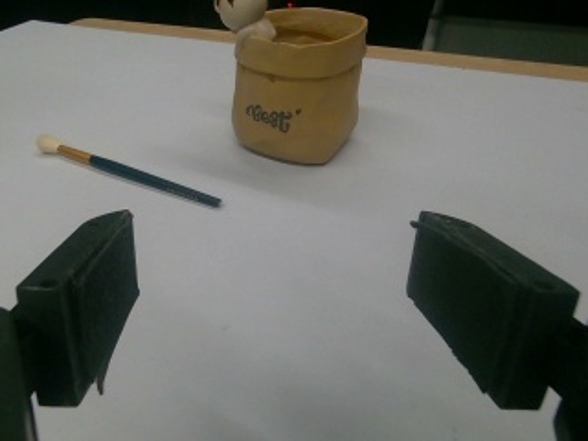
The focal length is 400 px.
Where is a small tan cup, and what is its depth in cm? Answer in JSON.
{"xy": [294, 116], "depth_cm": 23.5}
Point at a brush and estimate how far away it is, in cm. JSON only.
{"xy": [50, 146], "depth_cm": 29.5}
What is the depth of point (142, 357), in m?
0.169
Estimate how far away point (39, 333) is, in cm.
6.6
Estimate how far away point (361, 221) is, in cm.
22.0
